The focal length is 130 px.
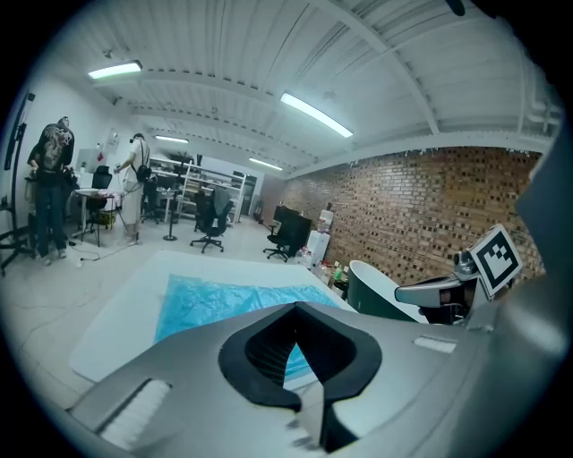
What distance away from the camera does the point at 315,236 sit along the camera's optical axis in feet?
8.19

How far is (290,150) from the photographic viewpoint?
132.18 inches

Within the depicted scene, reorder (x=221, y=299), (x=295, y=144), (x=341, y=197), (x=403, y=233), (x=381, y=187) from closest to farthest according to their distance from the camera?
1. (x=221, y=299)
2. (x=403, y=233)
3. (x=381, y=187)
4. (x=341, y=197)
5. (x=295, y=144)

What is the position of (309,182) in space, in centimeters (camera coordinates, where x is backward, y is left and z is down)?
(-371.9, -60.9, -137.8)

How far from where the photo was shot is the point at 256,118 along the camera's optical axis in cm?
232.2

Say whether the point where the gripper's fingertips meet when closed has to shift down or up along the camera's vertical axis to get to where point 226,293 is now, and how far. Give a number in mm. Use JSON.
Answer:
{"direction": "down", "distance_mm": 159}

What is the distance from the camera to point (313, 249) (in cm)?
246.5

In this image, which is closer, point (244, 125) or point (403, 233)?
point (403, 233)

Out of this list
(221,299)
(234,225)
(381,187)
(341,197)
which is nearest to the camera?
(221,299)

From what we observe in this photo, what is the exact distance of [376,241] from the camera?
172.1cm

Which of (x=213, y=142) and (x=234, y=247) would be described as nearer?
(x=234, y=247)

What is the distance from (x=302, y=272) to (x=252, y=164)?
481.3cm

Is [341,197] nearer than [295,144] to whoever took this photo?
Yes

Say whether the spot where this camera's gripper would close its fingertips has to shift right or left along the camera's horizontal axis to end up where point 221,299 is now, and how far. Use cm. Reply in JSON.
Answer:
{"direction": "left", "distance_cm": 21.5}

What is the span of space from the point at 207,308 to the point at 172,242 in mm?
2558

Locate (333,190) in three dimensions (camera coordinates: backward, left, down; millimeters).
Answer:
(-2744, -971, -835)

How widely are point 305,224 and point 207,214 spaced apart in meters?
2.05

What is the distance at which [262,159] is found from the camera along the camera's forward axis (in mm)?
4305

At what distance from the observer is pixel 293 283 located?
591 mm

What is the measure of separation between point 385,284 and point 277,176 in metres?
4.84

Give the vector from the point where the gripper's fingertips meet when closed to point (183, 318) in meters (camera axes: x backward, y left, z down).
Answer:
(-0.140, 0.267, 0.167)

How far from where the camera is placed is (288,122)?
7.521ft

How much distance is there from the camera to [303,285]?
587 mm

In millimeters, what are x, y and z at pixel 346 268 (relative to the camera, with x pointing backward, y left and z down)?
(-2059, -946, 639)

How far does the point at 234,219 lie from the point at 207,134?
2918 millimetres

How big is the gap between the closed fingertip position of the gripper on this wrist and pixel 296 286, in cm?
49.8

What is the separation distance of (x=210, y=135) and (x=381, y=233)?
16.463ft
